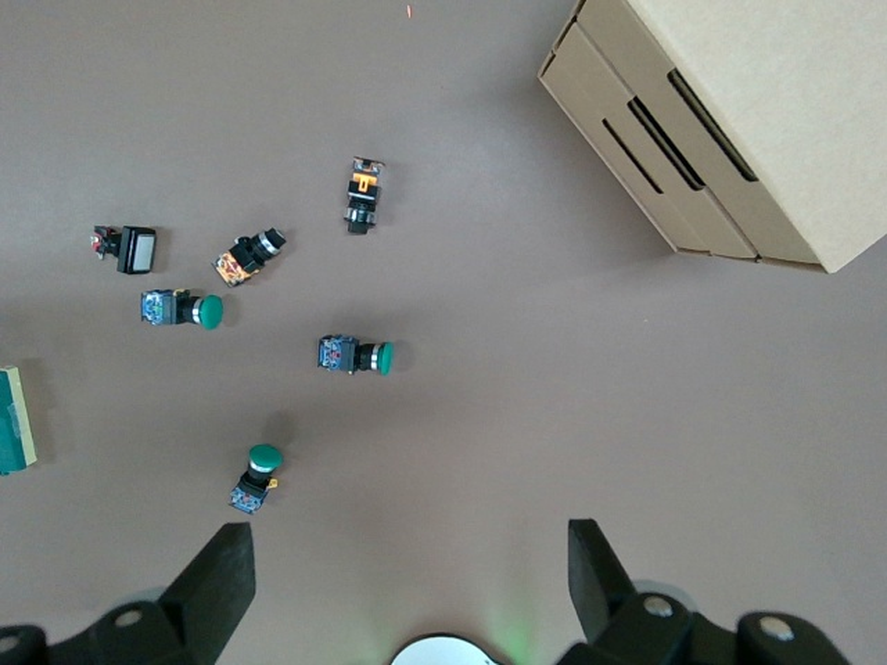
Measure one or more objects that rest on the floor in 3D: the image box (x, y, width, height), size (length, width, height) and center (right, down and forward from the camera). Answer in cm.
1. small robot with teal top: [141, 290, 82, 40]; [8.0, 3.6, 3.2]; [-28.7, -2.7, 59.5] cm
2. small robot with teal top: [317, 335, 77, 40]; [8.1, 3.7, 2.9]; [-9.6, 2.3, 60.2] cm

